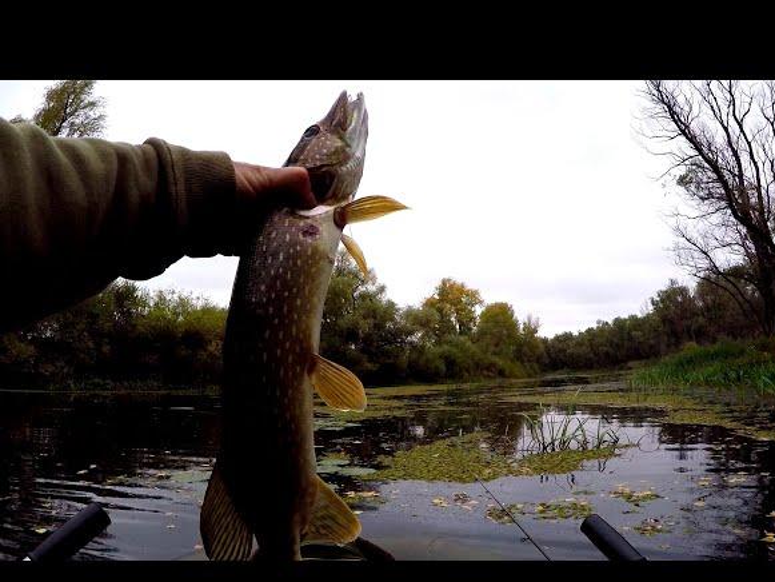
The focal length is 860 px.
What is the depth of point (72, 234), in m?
0.661
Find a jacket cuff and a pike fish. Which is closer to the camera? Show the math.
Jacket cuff: pixel (202, 198), depth ≈ 74.2 cm
Pike fish: pixel (288, 361), depth ≈ 84.0 cm
Compare the depths: 74.2 < 84.0
Closer: jacket cuff
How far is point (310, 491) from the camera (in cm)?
82.4
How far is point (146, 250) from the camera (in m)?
0.729
